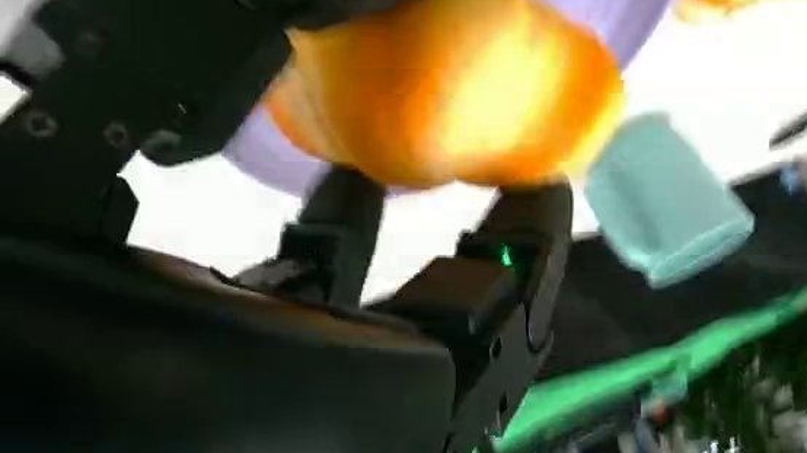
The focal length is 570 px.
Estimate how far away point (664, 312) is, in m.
0.82
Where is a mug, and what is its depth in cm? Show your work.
Location: (672, 222)
Opposite edges: (611, 246), (705, 164)
Size in pixels = √((705 − 611)² + (246 − 164)²) = 125 px
Physical size ≈ 8.0 cm
Depth = focal length × physical size ÷ size in pixels = 570 × 8.0 ÷ 125 = 36.5 cm
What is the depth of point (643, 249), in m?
0.36
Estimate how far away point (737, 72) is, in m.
0.39
